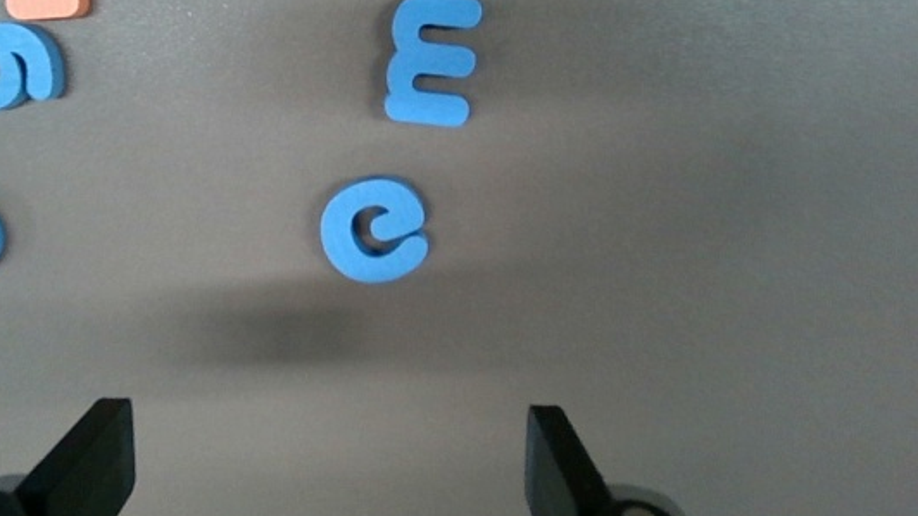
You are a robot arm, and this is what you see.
> Tool tip moves 2 centimetres along its heading. Still short of the light blue foam letters at 375,230 afterwards? Write 1 for yes and 0 for no.
1
> In this wrist-cam shot, is the light blue foam letters at 375,230 on the left or the right side of the fingers?
right
